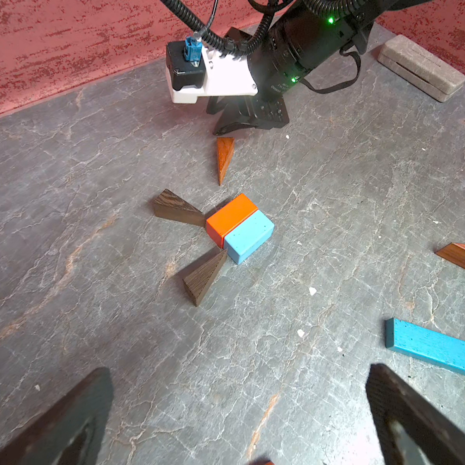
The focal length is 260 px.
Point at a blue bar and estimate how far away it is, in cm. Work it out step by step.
Location: (431, 347)
Edges: (427, 362), (437, 332)
Apparent size = sqrt((437 - 427)^2 + (362 - 332)^2) = 32 px
True size ≈ 3.3 cm
Distance from the camera = focal length * true size / apparent size = 260 * 3.3 / 32 = 26.8 cm
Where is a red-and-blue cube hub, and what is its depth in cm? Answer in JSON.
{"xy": [239, 228], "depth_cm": 30.6}
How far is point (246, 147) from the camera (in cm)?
40.7
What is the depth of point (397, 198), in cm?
38.6
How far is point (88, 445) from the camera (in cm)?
8.2
